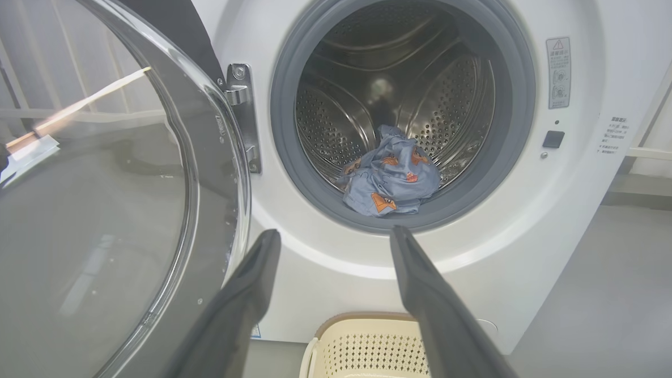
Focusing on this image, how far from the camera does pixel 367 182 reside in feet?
1.492

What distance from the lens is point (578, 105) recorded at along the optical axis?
1.063 feet

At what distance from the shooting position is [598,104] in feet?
1.016

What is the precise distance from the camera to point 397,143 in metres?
0.446

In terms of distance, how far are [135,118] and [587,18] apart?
0.443m

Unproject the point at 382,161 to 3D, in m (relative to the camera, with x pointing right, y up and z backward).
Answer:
(0.079, 0.044, -0.460)

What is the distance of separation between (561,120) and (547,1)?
13.9cm

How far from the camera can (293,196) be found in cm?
41.5

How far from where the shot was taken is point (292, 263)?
44.6cm

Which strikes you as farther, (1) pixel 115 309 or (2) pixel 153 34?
(1) pixel 115 309

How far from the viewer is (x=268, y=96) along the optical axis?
35.5cm

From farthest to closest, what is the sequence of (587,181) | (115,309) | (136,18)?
1. (587,181)
2. (115,309)
3. (136,18)

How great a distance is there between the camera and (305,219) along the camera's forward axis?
0.430 m

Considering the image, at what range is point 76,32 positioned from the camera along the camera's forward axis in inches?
6.18

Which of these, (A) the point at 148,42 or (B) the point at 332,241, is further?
(B) the point at 332,241

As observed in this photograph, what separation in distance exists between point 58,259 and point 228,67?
0.260 metres

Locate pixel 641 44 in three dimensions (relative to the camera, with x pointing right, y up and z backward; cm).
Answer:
(33.1, 15.9, -27.5)

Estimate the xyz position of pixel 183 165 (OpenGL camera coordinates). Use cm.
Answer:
(-13.5, 2.0, -24.9)

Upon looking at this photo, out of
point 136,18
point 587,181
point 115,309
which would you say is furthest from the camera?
point 587,181

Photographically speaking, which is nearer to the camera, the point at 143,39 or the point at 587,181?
the point at 143,39

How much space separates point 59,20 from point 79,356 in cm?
22.2

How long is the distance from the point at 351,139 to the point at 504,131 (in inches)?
16.08

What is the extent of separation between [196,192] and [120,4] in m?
0.152
